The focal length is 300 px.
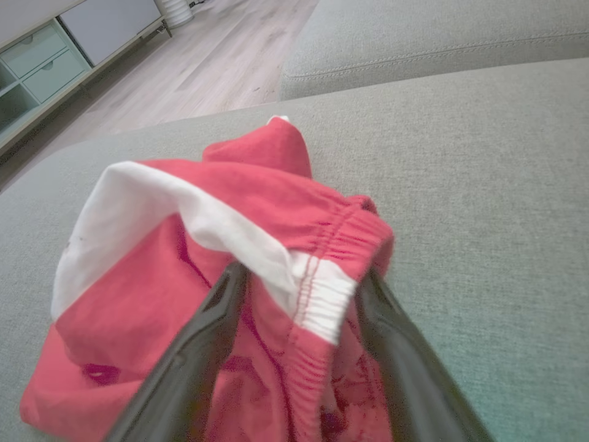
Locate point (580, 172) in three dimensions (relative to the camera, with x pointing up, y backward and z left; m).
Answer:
(0.028, -0.171, -0.166)

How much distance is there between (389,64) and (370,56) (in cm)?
3.2

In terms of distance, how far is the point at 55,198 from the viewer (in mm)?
366

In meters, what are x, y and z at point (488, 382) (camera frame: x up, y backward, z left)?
(-0.067, -0.119, -0.081)

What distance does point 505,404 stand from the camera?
0.112 metres

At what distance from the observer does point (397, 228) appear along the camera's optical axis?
0.180m

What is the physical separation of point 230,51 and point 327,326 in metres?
2.112

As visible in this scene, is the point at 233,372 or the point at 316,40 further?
the point at 316,40

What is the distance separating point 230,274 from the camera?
97mm

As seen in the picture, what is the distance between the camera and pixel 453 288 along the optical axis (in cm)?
14.7

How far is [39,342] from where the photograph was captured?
21.3 cm

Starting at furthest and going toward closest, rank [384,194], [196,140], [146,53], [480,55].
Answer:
1. [146,53]
2. [480,55]
3. [196,140]
4. [384,194]

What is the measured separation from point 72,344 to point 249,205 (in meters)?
0.101

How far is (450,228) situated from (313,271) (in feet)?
0.368

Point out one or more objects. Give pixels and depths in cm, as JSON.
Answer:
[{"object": "gathered waistband", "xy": [326, 295], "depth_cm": 8.9}]

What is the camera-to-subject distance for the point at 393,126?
0.824ft

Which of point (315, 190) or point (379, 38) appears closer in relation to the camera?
point (315, 190)

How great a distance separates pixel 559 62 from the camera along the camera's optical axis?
0.892ft
